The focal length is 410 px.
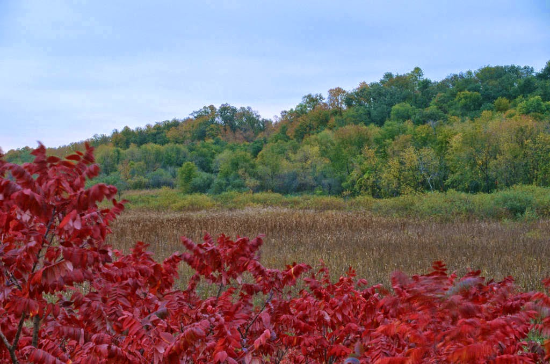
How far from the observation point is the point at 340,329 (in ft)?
10.1

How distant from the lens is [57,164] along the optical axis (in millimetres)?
2289

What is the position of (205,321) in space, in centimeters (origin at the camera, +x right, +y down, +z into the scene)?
(-34, 68, 200)

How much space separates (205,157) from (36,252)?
5864 cm

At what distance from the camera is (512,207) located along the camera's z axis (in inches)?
746

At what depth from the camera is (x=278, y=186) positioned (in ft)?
139

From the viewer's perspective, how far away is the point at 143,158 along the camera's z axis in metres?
58.8

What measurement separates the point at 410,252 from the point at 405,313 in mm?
7595

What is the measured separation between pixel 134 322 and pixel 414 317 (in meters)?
1.53

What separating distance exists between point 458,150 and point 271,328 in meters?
31.1

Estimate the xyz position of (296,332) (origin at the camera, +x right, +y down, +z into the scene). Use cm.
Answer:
(16, 112, 304)

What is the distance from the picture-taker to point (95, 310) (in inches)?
93.4

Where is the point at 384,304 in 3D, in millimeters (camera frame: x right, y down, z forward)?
(722, 808, 2699)

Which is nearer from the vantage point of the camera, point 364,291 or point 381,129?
point 364,291

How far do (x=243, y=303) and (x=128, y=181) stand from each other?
49.1 meters

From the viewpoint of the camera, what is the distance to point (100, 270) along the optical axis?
2.89m

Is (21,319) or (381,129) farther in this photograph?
(381,129)

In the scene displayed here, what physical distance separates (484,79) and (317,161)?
4012 centimetres

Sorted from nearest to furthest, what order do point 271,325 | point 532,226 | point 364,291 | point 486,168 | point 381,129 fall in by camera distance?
point 271,325
point 364,291
point 532,226
point 486,168
point 381,129

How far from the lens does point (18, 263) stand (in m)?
2.04

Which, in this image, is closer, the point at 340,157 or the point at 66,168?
the point at 66,168

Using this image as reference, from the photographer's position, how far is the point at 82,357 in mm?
2104

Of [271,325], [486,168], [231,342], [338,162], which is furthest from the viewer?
[338,162]
